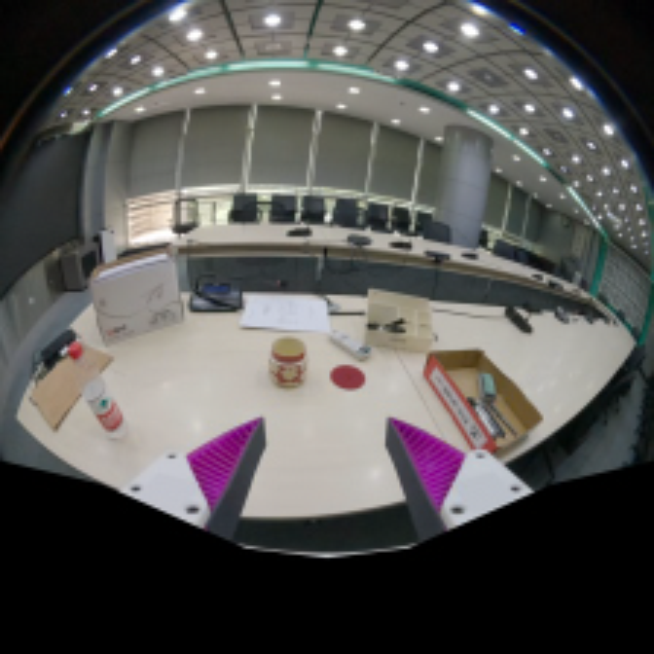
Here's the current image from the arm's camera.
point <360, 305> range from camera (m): 1.03
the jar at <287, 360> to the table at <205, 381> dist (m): 0.22
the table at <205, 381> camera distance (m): 0.57
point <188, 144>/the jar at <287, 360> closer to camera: jar at <287, 360>
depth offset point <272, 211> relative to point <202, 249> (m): 2.48
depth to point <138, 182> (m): 3.39
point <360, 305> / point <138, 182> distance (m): 5.44
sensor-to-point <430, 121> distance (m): 3.32
